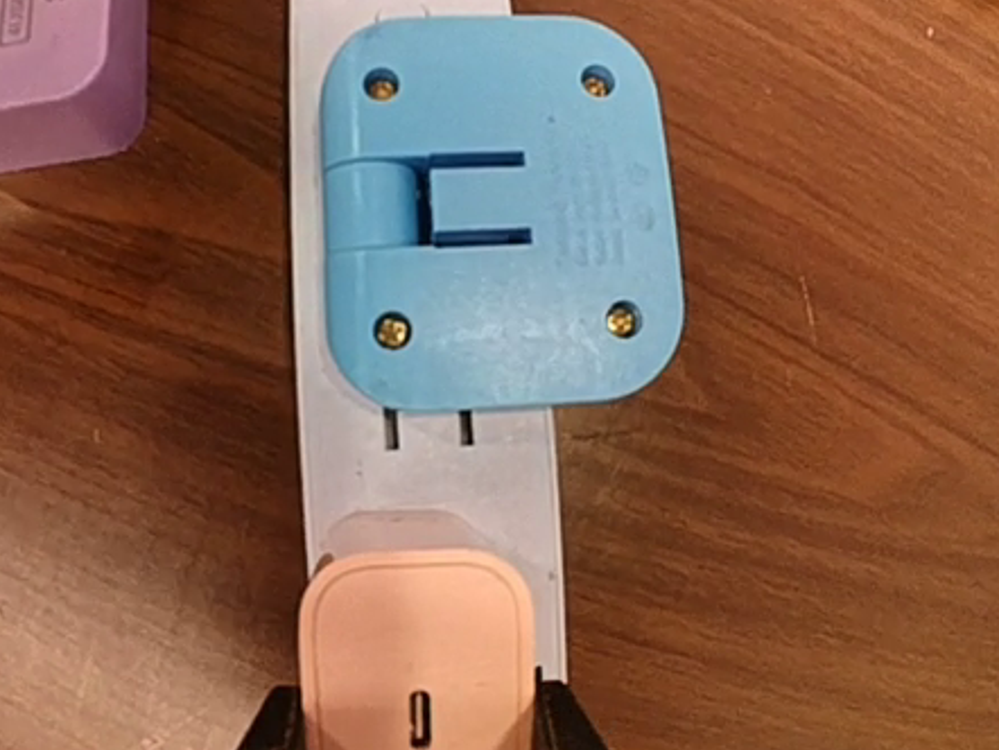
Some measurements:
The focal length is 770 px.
If a spotlight sweeping sideways lit the blue square adapter first and then the pink charger plug, which way was it moving, right or left?
A. right
B. left
B
Suppose the blue square adapter gets carried past the pink charger plug to its far side. Would it go left or right across the image?
A. left
B. right
A
